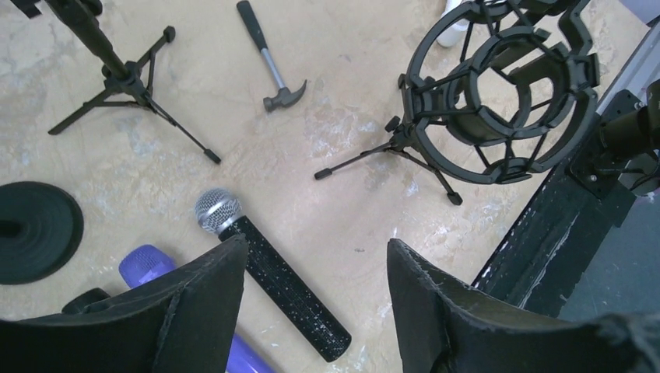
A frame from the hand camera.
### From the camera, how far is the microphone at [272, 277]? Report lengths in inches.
about 14.3 inches

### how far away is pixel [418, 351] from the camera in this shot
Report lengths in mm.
about 94 millimetres

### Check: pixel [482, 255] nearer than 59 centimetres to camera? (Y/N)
Y

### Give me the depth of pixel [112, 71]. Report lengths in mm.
about 326 millimetres

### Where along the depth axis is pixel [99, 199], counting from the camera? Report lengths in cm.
about 38.0 centimetres

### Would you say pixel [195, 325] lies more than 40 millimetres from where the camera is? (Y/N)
Y

